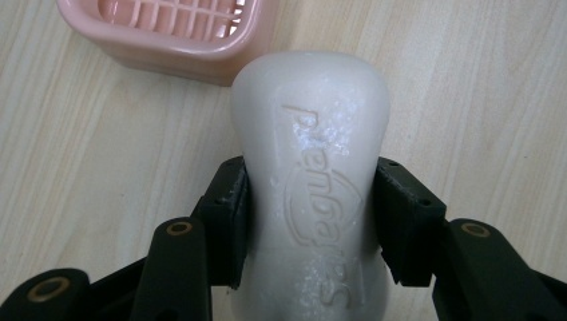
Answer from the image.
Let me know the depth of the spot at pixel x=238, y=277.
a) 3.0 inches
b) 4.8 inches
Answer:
a
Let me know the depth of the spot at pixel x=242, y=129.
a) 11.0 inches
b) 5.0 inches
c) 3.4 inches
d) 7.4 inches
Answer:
c
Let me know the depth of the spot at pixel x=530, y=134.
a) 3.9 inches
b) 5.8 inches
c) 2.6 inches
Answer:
b
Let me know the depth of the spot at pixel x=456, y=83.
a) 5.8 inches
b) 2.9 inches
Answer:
a
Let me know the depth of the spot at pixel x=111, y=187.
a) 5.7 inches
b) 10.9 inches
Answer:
a
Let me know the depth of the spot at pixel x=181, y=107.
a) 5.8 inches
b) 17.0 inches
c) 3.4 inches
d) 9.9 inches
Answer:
a
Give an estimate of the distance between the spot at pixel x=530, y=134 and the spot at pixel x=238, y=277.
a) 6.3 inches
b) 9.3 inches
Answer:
a
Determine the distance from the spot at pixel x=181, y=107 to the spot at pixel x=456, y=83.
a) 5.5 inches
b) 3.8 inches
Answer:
a
